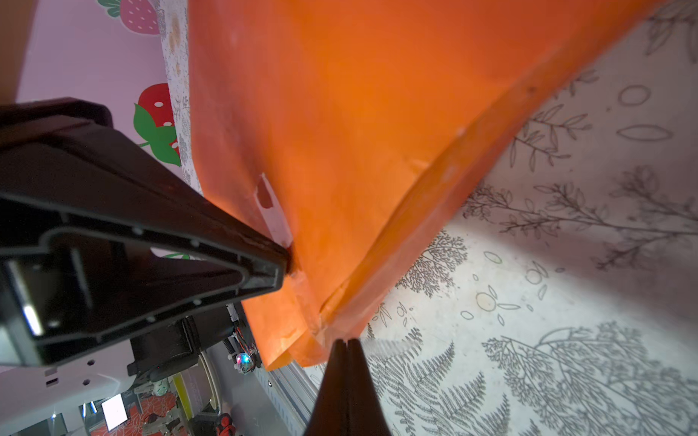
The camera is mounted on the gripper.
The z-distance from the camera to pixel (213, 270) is 10.2 centimeters.
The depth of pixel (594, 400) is 10.4 centimeters.
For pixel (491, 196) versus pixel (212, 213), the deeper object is pixel (491, 196).
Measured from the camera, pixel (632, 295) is 8.9 centimeters away.
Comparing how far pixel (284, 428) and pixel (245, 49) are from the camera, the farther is pixel (284, 428).
